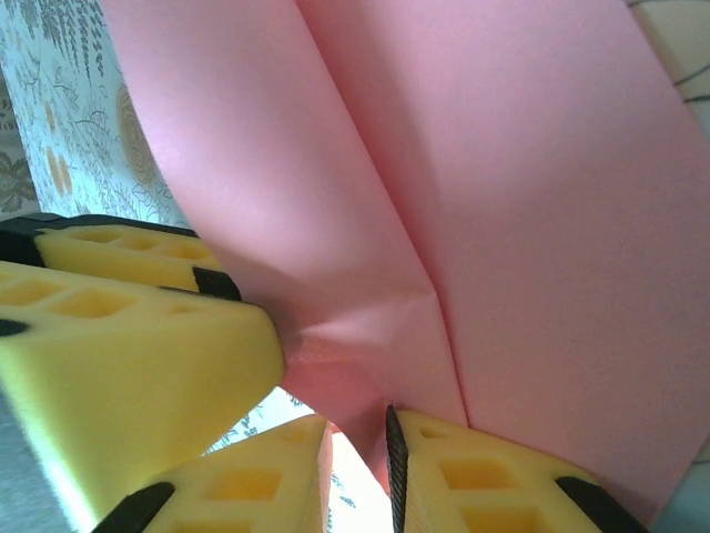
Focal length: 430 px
**Who's farther from the camera here, the point at (113,462) or the point at (192,258)?**
the point at (192,258)

**Taking depth into account, what's the distance between the paper at (533,222) and the point at (145,319), in m?**
0.060 m

**what depth is the paper at (533,222) at
Use m.**
0.061 m

**Distance of the point at (414,396) relative to the point at (192,258), in m?**
0.061 m

**Tell me which of the point at (184,41) and the point at (192,479) is more distant from the lens.**
the point at (184,41)

**distance from the point at (184,41) to the point at (192,479), in m?**
0.079 m

**how far apart the point at (341,281) and the point at (113,462)
Use m.**
0.048 m

